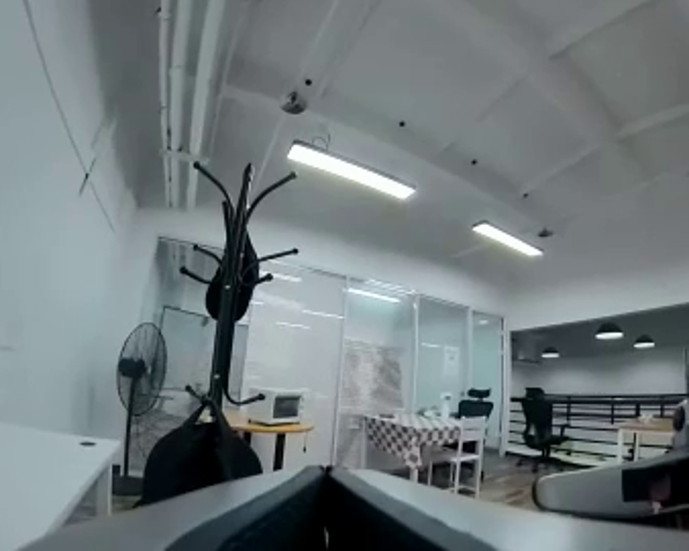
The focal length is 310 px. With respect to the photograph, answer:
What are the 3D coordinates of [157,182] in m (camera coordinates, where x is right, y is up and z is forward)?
(-1.994, 1.064, 2.974)

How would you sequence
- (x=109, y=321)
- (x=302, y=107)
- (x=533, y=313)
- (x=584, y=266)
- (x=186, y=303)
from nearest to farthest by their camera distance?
(x=302, y=107)
(x=109, y=321)
(x=186, y=303)
(x=584, y=266)
(x=533, y=313)

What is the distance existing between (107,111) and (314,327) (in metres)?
2.75

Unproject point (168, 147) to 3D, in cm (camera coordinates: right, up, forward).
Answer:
(-135.7, 104.4, 214.6)

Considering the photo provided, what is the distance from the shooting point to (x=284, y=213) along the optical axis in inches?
142.32

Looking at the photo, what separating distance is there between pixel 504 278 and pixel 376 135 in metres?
3.67

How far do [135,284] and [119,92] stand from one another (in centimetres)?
171.6

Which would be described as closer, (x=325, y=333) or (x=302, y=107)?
(x=302, y=107)

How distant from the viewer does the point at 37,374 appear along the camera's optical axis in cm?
111.2

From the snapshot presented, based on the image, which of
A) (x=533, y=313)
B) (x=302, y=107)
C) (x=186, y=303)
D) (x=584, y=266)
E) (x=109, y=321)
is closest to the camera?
(x=302, y=107)

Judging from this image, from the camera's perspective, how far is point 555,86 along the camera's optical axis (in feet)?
8.10

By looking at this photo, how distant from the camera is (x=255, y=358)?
2.97 metres

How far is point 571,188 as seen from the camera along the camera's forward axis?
391.8 cm

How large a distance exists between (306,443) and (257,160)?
323.0 cm

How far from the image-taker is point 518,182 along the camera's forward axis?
13.096ft

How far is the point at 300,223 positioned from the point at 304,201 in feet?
1.06

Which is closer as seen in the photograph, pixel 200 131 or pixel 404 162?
pixel 200 131

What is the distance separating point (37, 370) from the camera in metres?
1.11

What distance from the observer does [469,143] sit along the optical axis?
11.358 feet

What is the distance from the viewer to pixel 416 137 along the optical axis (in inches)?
135.21

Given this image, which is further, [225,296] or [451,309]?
[451,309]

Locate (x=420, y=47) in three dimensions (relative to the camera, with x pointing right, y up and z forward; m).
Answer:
(0.699, 2.038, 2.459)

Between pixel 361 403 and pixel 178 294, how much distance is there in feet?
8.01
